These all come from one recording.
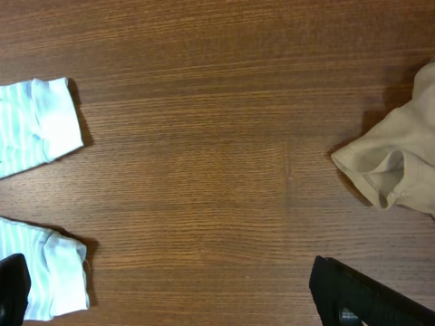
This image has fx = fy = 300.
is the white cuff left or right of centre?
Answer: left
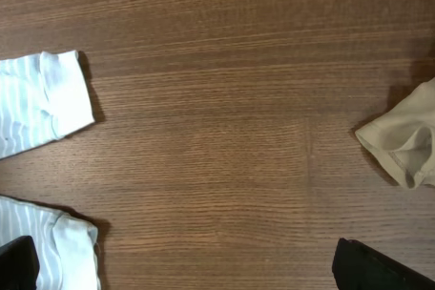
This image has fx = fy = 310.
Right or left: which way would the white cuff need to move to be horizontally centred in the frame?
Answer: right
